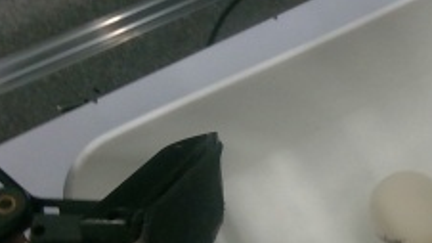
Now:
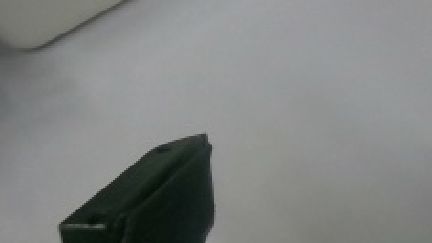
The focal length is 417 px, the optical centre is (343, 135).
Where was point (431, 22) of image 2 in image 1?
out of view
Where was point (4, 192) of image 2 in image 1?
out of view
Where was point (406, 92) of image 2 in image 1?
out of view
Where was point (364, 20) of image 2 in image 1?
out of view
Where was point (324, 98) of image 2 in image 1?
out of view
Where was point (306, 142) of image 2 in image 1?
out of view
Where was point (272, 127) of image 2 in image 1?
out of view
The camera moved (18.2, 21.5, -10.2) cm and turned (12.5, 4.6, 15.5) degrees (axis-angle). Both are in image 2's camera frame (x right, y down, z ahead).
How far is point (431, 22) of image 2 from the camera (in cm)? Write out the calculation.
Same point in image 1: out of view, so can't triangulate
Depth by eye ≈ 28.1 cm
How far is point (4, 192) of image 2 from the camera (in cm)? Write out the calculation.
Same point in image 1: out of view, so can't triangulate
Depth by eye ≈ 22.6 cm
